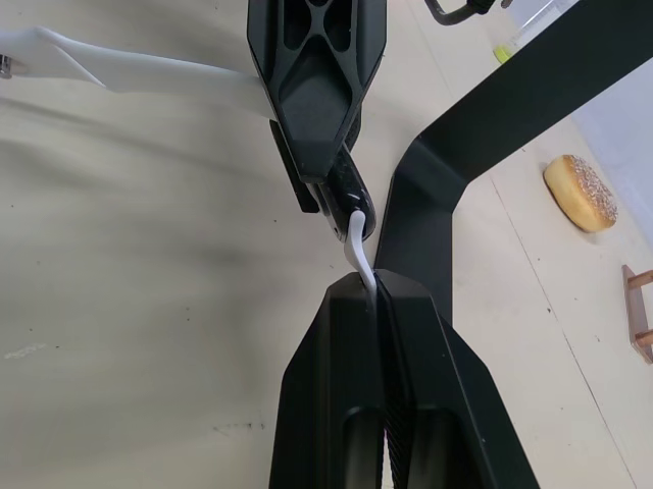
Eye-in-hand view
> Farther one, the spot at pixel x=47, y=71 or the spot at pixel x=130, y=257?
The spot at pixel x=130, y=257
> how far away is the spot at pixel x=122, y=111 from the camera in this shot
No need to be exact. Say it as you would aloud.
Seventeen centimetres
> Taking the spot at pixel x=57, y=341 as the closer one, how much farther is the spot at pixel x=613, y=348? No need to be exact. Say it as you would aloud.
Twenty-three centimetres
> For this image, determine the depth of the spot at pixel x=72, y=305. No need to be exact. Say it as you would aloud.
Thirteen centimetres
